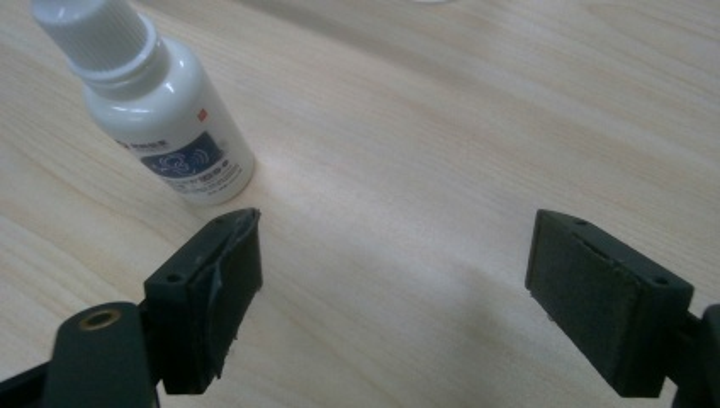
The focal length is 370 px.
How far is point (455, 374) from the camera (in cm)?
11.2
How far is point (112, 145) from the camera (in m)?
0.143
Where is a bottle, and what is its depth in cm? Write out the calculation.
Position in the image: (160, 109)
Endpoints: (95, 120), (198, 60)
Size in the image = √((198 - 95)² + (120 - 60)²) = 119 px
Actual size ≈ 2.8 cm
Distance = focal length · actual size / size in the image = 370 · 2.8 / 119 = 8.7 cm
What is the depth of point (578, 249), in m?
0.076
